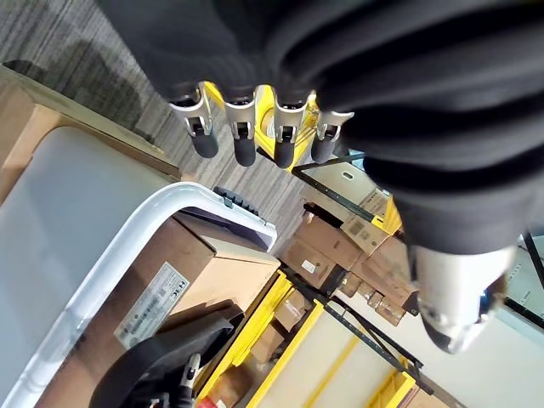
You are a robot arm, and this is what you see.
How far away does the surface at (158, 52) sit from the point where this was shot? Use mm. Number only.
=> 77
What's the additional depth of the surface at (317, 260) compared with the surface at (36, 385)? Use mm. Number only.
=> 1821
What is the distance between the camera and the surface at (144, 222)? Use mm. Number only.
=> 316
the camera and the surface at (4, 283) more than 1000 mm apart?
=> nope
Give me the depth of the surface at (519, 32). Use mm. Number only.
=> 44
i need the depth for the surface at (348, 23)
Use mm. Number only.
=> 50
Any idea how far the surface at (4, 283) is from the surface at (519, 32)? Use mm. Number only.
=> 608
